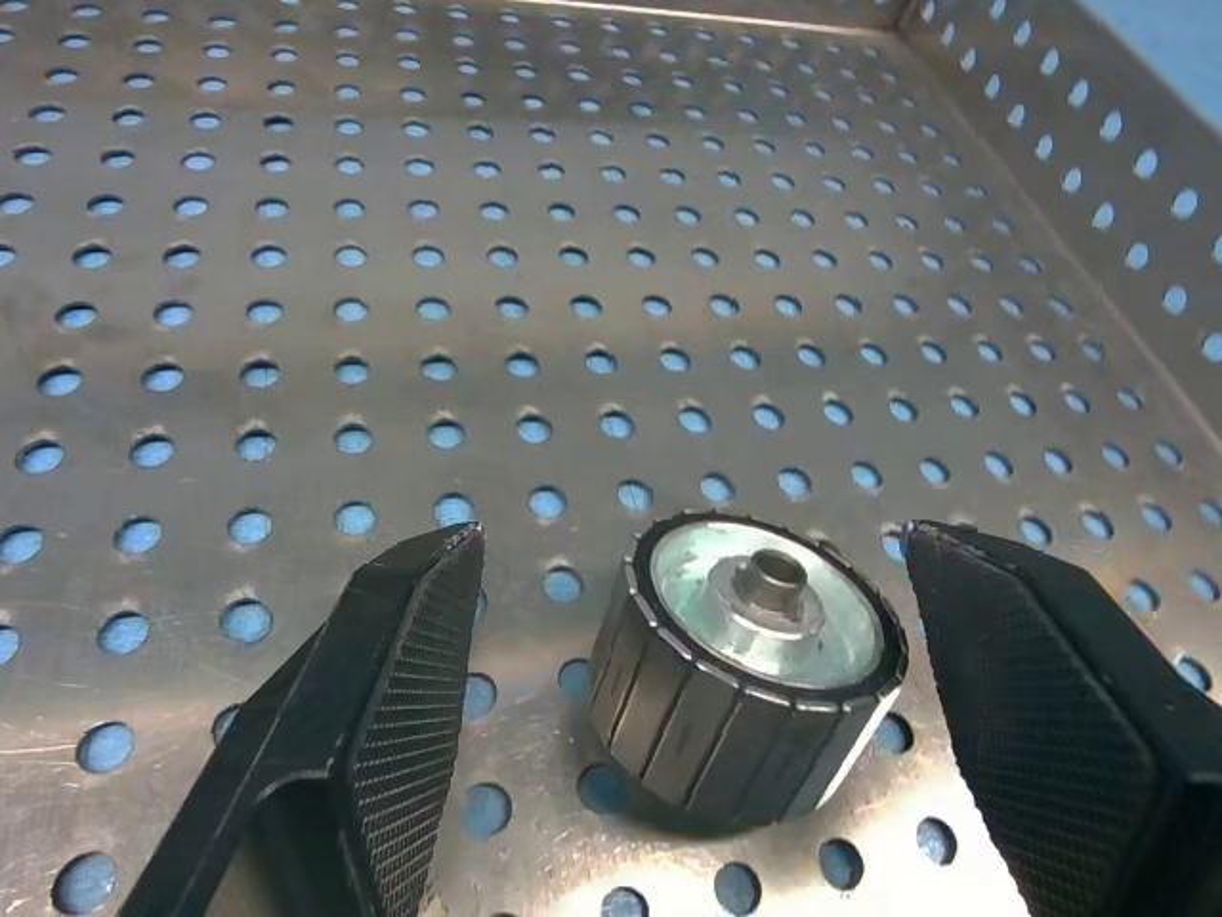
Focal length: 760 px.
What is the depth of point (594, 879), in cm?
12.1
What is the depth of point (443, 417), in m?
0.172
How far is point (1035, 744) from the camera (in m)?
0.071
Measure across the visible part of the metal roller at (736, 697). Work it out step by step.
Physical size ≈ 4.7 cm
Opposite edges: (695, 816), (793, 534)
Size in pixels = √((793 − 695)² + (816 − 534)²) = 299 px
